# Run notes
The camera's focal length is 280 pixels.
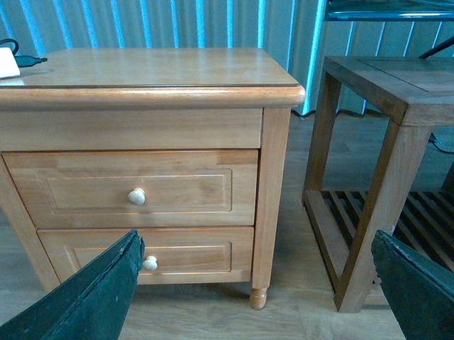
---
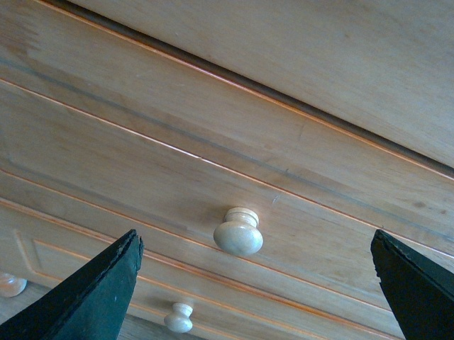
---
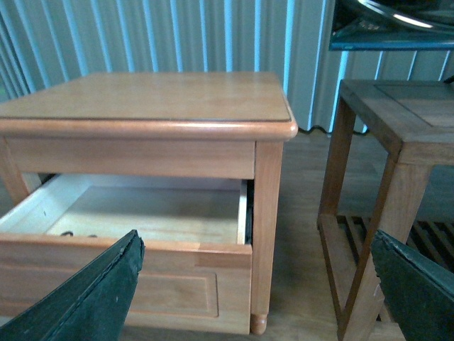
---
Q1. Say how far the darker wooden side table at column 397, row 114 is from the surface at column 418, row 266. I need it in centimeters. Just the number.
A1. 45.0

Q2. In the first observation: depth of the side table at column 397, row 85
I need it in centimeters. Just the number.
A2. 45.0

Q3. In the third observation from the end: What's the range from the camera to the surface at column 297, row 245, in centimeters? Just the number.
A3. 76.5

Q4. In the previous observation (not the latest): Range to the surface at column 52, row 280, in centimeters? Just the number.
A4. 26.9

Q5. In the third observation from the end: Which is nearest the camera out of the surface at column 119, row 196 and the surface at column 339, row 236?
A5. surface at column 119, row 196

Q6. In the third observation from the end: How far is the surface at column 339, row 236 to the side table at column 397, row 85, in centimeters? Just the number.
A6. 40.8

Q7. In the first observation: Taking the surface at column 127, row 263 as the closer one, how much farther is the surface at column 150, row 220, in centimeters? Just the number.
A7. 38.6

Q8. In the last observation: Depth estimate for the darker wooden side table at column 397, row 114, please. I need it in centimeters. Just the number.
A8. 45.2

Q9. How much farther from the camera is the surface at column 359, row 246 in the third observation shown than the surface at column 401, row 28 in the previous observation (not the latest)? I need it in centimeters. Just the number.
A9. 66.6

